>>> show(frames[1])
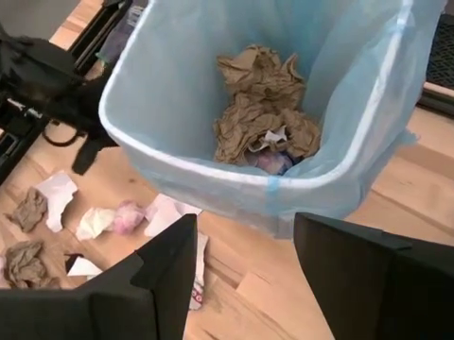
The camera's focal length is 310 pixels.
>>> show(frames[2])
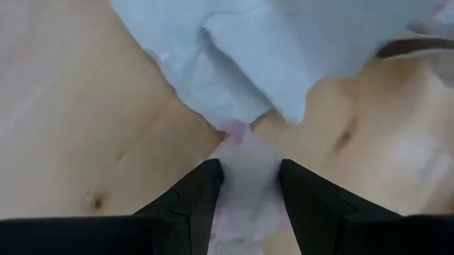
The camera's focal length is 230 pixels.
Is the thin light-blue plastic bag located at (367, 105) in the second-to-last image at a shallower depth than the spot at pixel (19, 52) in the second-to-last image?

yes

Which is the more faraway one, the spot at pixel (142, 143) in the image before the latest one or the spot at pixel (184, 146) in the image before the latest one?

The spot at pixel (184, 146) in the image before the latest one, I'd say.

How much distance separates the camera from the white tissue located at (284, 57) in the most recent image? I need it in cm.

The camera is 11.6 cm from the white tissue located at (284, 57) in the most recent image.

